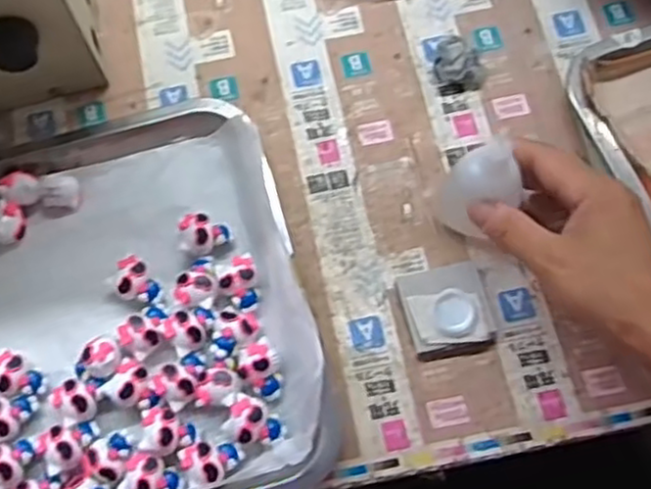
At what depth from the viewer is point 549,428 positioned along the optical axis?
42.6cm

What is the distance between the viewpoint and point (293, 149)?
1.583 feet

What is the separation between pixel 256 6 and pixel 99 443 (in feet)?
1.059

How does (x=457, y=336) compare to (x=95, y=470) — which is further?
(x=457, y=336)

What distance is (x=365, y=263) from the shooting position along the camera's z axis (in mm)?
458

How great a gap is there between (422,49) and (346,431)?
0.270 m

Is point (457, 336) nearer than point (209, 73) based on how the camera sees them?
Yes

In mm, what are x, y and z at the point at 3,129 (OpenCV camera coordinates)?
(-226, -80, 482)

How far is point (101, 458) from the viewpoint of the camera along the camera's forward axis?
0.392 m

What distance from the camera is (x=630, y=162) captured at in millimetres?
461

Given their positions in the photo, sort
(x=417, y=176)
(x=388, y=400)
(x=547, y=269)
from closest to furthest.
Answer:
(x=547, y=269)
(x=388, y=400)
(x=417, y=176)

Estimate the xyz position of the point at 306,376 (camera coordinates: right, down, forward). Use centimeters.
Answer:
(-1.1, 7.6, 40.8)

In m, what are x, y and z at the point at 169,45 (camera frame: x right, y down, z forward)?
(-0.113, -0.144, 0.506)

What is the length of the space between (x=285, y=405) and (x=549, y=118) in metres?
0.263

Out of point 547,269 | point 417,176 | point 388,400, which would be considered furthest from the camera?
point 417,176

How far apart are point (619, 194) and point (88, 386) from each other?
314 millimetres

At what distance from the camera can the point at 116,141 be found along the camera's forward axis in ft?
1.573

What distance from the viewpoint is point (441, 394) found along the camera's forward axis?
435 mm

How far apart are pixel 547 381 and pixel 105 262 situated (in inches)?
11.16

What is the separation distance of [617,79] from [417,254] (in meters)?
0.183

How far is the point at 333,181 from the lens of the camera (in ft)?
1.565

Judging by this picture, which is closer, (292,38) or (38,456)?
(38,456)

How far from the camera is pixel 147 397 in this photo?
406 mm
